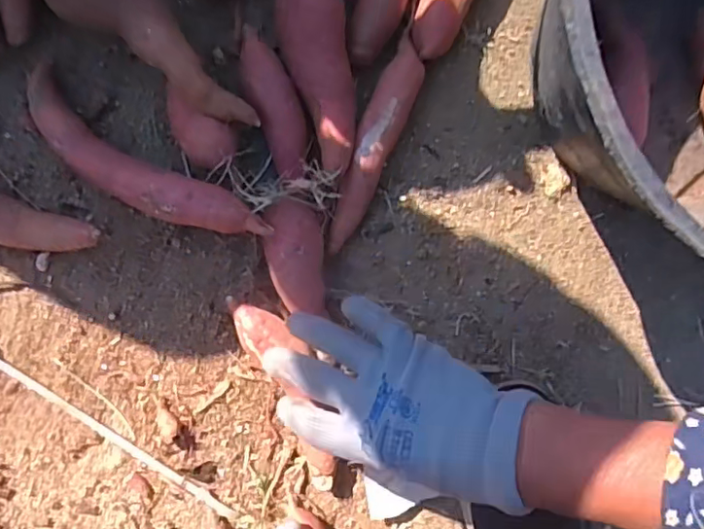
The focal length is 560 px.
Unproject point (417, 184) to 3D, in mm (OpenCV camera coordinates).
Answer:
(49, -60, 419)

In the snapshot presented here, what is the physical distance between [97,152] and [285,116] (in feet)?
0.423

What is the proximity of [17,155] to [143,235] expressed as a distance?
0.345 feet

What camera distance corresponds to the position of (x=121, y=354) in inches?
16.20

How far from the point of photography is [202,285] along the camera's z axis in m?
0.417

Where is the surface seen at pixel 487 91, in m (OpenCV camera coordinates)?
(0.103, -0.131, 0.423)

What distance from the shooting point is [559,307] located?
0.434 m

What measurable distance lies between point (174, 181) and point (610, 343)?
34.6cm

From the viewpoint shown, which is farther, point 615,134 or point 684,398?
point 684,398

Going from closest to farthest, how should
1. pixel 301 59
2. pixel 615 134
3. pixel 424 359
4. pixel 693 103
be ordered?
pixel 615 134 < pixel 424 359 < pixel 301 59 < pixel 693 103

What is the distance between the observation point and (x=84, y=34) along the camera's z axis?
39.8cm

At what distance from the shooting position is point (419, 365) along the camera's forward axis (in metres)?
0.317

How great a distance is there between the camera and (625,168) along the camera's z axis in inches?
10.01

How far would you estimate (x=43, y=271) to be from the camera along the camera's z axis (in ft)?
1.320

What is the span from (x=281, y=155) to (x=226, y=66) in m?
0.083

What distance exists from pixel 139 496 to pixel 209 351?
0.384 feet

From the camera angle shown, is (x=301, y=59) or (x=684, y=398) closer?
(x=301, y=59)

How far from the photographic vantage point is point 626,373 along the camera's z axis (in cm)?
43.6

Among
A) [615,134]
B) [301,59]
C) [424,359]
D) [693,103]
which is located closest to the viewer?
[615,134]

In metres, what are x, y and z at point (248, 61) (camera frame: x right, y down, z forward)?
(-0.071, -0.139, 0.381)

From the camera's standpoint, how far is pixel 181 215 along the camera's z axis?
0.370 m

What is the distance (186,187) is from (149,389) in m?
0.158

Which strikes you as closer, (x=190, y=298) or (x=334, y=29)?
(x=334, y=29)
